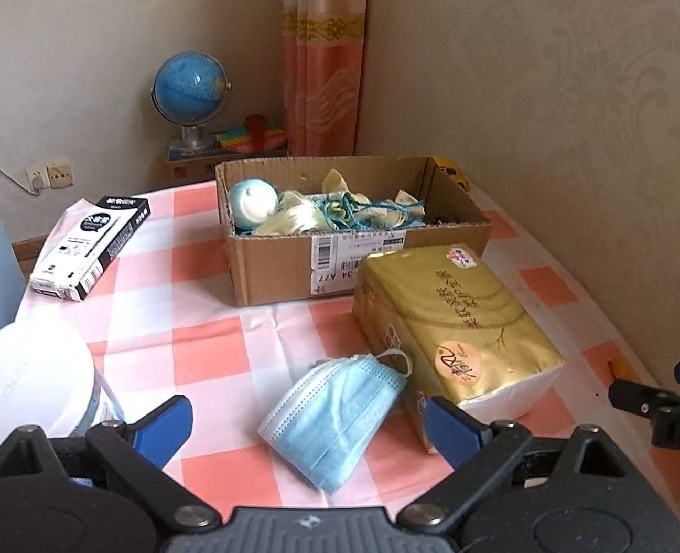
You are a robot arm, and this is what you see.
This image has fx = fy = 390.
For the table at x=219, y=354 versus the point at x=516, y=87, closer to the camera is the table at x=219, y=354.
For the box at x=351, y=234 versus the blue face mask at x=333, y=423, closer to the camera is the blue face mask.
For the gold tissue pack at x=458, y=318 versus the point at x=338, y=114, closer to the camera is the gold tissue pack at x=458, y=318.
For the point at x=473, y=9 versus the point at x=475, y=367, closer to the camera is the point at x=475, y=367.
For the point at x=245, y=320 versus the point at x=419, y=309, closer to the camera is the point at x=419, y=309.
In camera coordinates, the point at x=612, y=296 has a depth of 344 mm.
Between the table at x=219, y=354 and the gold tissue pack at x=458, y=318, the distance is 168 mm.
